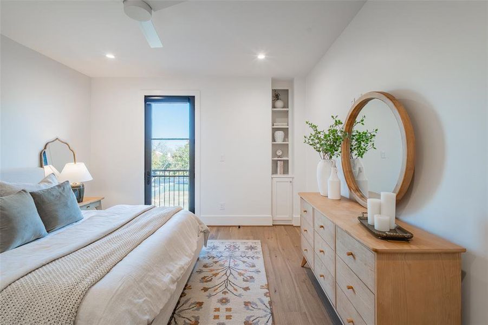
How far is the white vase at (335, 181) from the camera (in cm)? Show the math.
Opposite edges: (333, 166), (334, 200)
Actual size: about 33.0 cm
Size in pixels = sqrt((334 - 333)^2 + (200 - 166)^2) = 34 px
Focal length: about 200 px
Distance = focal length * actual size / size in pixels = 200 * 33.0 / 34 = 194.1 cm
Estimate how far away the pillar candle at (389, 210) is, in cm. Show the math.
Opposite edges: (390, 192), (390, 229)
Actual size: about 21.6 cm
Size in pixels = 229 - 192 = 37 px
Distance = focal length * actual size / size in pixels = 200 * 21.6 / 37 = 116.8 cm
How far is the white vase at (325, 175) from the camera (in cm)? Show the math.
Opposite edges: (328, 159), (320, 194)
Actual size: about 38.6 cm
Size in pixels = sqrt((328 - 320)^2 + (194 - 159)^2) = 36 px
Distance = focal length * actual size / size in pixels = 200 * 38.6 / 36 = 214.4 cm
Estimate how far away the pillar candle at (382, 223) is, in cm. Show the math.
Opposite edges: (382, 214), (382, 231)
Actual size: about 9.4 cm
Size in pixels = 231 - 214 = 17 px
Distance = focal length * actual size / size in pixels = 200 * 9.4 / 17 = 110.6 cm
